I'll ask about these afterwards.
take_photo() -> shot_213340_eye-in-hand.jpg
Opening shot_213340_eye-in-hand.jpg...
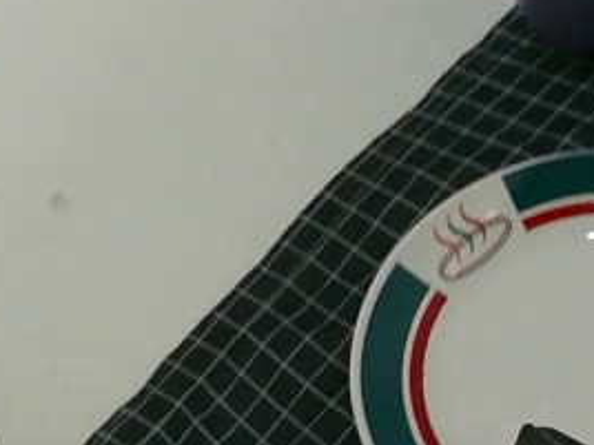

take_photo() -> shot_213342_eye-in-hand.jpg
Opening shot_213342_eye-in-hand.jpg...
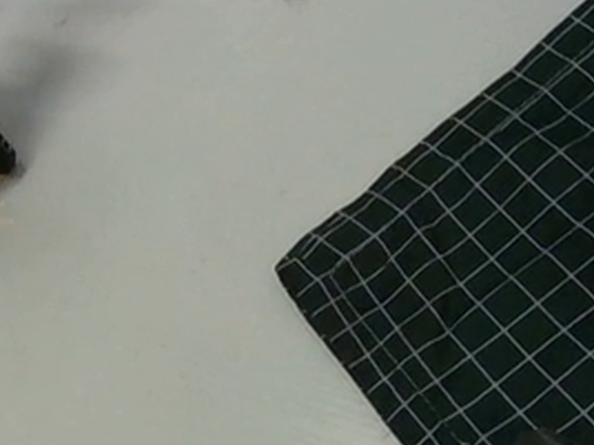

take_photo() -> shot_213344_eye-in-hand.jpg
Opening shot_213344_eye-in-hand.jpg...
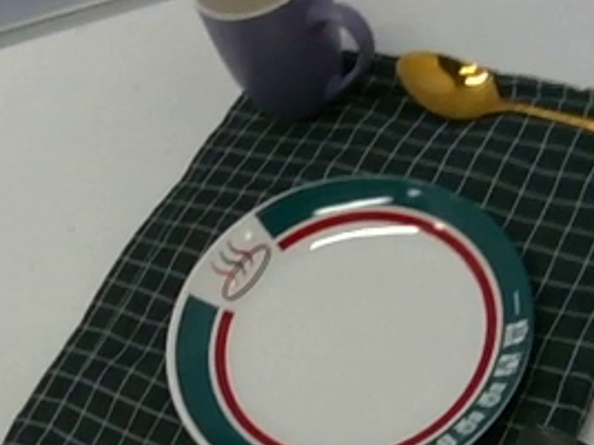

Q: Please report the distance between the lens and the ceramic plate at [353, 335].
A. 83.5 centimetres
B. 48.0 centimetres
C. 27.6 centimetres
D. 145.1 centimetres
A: B. 48.0 centimetres
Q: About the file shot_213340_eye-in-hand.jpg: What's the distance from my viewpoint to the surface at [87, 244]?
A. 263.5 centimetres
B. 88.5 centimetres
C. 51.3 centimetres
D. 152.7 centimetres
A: C. 51.3 centimetres
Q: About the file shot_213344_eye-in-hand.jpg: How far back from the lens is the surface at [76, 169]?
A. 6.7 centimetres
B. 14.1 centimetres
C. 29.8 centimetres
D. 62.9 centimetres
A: D. 62.9 centimetres
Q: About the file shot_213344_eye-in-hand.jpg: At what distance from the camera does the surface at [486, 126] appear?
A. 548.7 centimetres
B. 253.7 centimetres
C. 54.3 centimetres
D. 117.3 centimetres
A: C. 54.3 centimetres
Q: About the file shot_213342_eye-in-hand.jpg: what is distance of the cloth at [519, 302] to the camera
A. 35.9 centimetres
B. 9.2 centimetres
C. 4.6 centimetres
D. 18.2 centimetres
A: A. 35.9 centimetres
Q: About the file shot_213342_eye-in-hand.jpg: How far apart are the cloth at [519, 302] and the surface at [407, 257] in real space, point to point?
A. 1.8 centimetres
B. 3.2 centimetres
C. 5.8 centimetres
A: C. 5.8 centimetres
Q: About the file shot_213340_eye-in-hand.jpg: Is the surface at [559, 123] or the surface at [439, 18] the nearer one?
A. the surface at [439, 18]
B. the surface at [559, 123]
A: B. the surface at [559, 123]
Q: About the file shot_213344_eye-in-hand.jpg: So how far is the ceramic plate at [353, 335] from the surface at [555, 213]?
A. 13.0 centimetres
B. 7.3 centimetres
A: A. 13.0 centimetres
